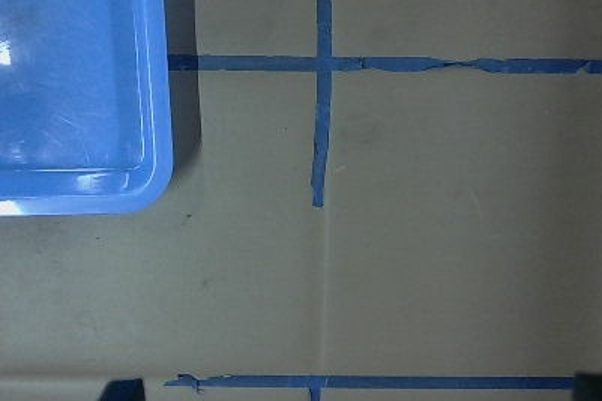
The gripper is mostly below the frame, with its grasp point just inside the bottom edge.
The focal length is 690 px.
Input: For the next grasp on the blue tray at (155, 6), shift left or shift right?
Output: left
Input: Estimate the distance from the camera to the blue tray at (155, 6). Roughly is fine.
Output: about 17 inches
